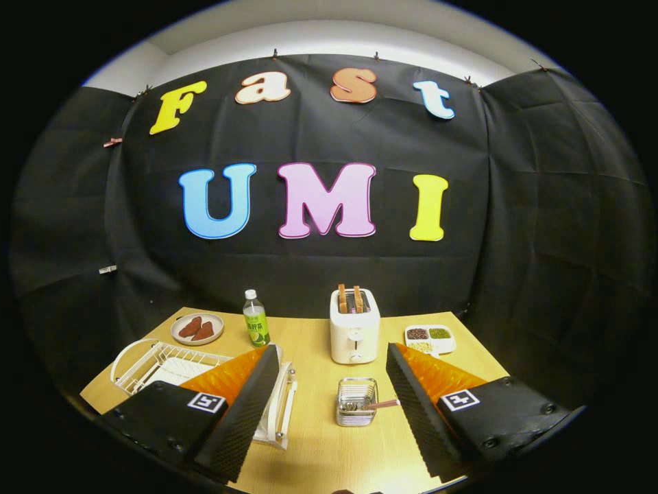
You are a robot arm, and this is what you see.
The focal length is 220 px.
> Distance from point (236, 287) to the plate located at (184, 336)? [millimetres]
301 mm
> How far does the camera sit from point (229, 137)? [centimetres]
69.0 cm
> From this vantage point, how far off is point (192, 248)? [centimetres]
75.4 cm
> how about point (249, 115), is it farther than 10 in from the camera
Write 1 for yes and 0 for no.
1
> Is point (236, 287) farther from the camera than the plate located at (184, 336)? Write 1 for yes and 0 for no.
1
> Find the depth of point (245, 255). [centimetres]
77.0 cm
